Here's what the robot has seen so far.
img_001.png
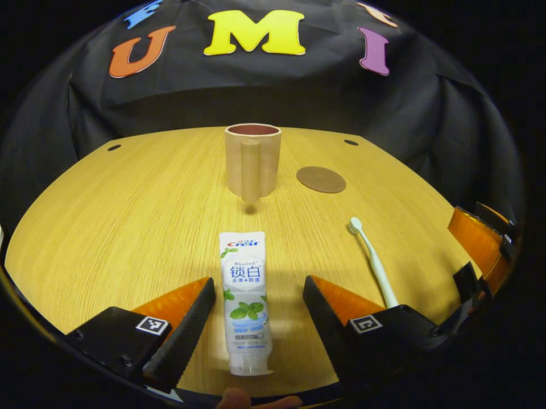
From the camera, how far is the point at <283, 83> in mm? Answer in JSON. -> {"answer_mm": 491}
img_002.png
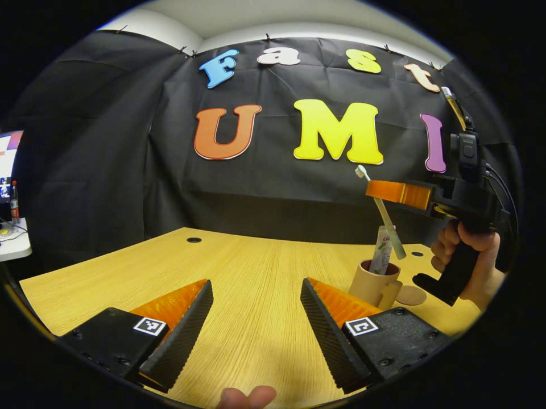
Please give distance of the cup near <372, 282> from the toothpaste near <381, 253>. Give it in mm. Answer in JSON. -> {"answer_mm": 56}
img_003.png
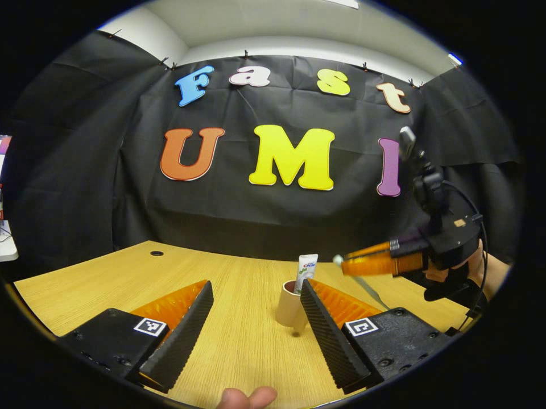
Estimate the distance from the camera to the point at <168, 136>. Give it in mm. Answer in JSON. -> {"answer_mm": 722}
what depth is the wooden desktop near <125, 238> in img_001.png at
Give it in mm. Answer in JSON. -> {"answer_mm": 166}
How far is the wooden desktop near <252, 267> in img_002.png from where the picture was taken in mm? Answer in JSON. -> {"answer_mm": 409}
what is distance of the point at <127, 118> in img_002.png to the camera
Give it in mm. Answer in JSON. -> {"answer_mm": 501}
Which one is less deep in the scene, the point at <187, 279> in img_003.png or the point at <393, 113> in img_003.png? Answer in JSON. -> {"answer": "point at <187, 279> in img_003.png"}
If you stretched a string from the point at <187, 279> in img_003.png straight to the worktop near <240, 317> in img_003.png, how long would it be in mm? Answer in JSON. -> {"answer_mm": 213}
